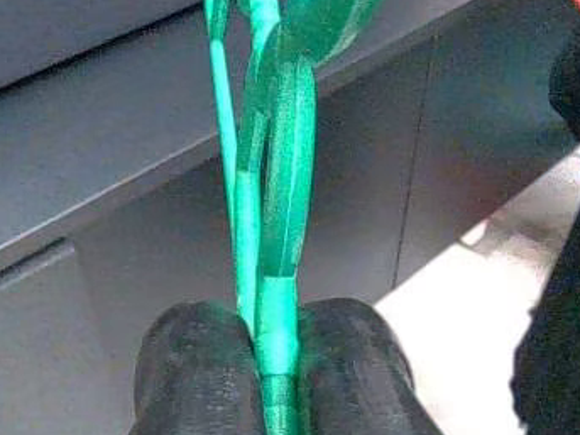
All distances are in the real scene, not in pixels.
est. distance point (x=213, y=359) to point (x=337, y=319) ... 1.8 cm
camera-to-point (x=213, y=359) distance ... 7.4 cm
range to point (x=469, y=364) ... 101.4 cm
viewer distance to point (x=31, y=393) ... 43.9 cm
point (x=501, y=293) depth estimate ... 112.7 cm
